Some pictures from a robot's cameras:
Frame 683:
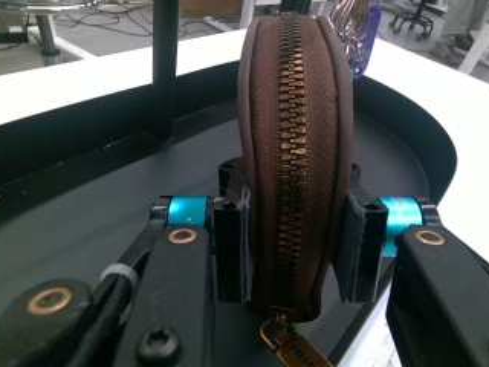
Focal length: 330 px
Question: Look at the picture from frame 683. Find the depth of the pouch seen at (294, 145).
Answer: 3.1 inches

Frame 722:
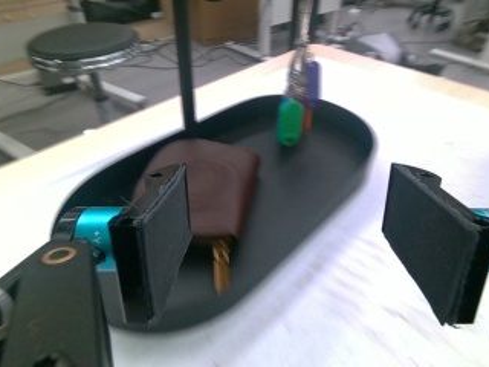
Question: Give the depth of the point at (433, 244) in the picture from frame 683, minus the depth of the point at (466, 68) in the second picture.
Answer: -83.0 inches

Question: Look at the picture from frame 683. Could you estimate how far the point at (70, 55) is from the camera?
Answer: 59.3 inches

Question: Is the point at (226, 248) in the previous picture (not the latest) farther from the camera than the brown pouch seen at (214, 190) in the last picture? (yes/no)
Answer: no

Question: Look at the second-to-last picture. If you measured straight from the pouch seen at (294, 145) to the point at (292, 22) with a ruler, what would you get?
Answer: 1.4 inches

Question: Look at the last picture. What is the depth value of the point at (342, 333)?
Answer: 7.7 inches

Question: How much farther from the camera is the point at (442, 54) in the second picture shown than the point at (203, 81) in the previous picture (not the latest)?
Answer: 84.1 inches

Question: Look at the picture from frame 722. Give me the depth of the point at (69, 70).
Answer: 36.4 inches

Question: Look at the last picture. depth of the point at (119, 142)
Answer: 14.7 inches

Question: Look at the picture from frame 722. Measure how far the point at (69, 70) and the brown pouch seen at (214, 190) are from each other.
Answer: 34.2 inches

